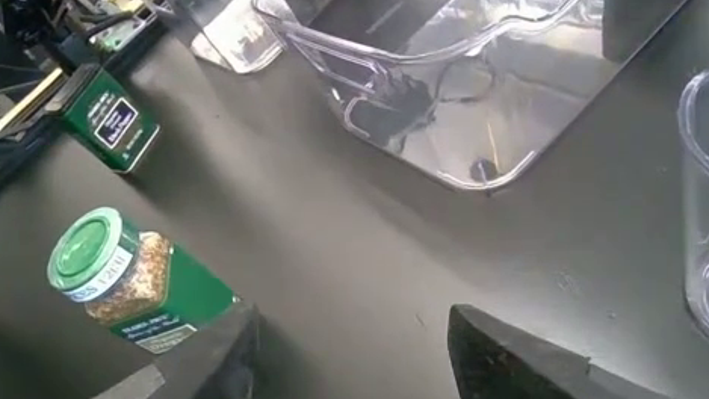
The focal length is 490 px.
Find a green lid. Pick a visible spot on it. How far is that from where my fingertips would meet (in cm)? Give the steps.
Where the fingertips would meet: pixel (356, 324), depth ~ 10.9 cm
Green lid: pixel (86, 245), depth ~ 23.3 cm
Ahead = object depth - fingertip depth = 23.3 - 10.9 = 12.4 cm
Right of the fingertips ~ -11.7 cm
Down from the fingertips ~ -1.6 cm
Straight-line distance = sqrt(ahead**2 + right**2 + down**2) = sqrt(12.4**2 + (-11.7)**2 + (-1.6)**2) = 17.1 cm
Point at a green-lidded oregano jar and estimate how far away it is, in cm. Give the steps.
Position in the image: (147, 290)
Edge pixels: (103, 324), (169, 242)
Size in pixels = sqrt((169 - 103)**2 + (324 - 242)**2) = 105 px
Real size ~ 5.3 cm
Depth = focal length * real size / size in pixels = 490 * 5.3 / 105 = 24.7 cm
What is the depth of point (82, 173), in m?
0.531
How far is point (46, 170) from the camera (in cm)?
57.8
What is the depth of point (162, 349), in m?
0.279
